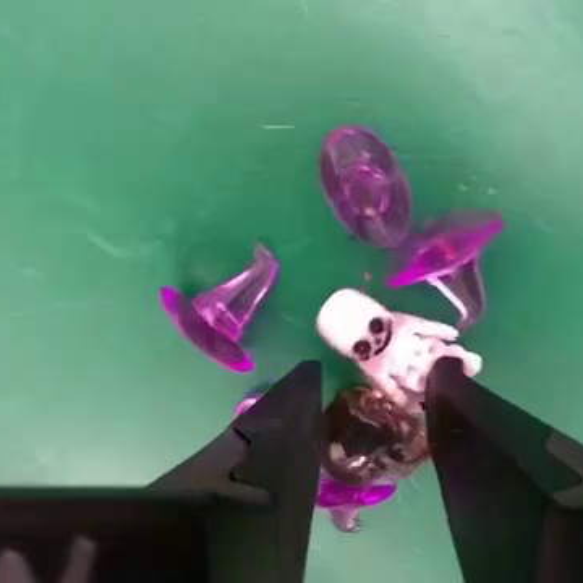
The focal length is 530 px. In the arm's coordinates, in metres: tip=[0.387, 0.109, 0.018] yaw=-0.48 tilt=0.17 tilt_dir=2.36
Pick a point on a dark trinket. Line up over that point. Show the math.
Dark trinket: at (368, 436)
Going straight down, the gripper lands at: (378, 383)
Offset right in the picture ≈ -0.001 m
Offset up in the picture ≈ -0.005 m
Picture right, in the arm's axes = (cos(yaw), sin(yaw)) = (cos(-0.48), sin(-0.48)) = (0.887, -0.462)
Picture up, in the arm's axes = (-sin(yaw), cos(yaw)) = (0.462, 0.887)
Move = offset right × picture right + offset up × picture up = -0.001 × (0.887, -0.462) + (-0.005) × (0.462, 0.887) = (-0.003, -0.004) m
Target = tip + move = (0.387, 0.109) + (-0.003, -0.004) = (0.384, 0.105) m
Distance to move = √((-0.003)² + (-0.004)²) = 0.005 m
Lined up already (within 0.02 m)? 0.005 < 0.02, so yes
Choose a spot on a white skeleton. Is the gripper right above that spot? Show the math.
White skeleton: at (381, 337)
Going straight down, the gripper lands at: (378, 383)
Offset right in the picture ≈ 0.001 m
Offset up in the picture ≈ 0.014 m
Picture right, in the arm's axes = (cos(yaw), sin(yaw)) = (cos(-0.48), sin(-0.48)) = (0.887, -0.462)
Picture up, in the arm's axes = (-sin(yaw), cos(yaw)) = (0.462, 0.887)
Move = offset right × picture right + offset up × picture up = 0.001 × (0.887, -0.462) + 0.014 × (0.462, 0.887) = (0.007, 0.012) m
Target = tip + move = (0.387, 0.109) + (0.007, 0.012) = (0.394, 0.121) m
Distance to move = √(0.007² + 0.012²) = 0.014 m
Lined up (within 0.02 m)? 0.014 < 0.02, so yes
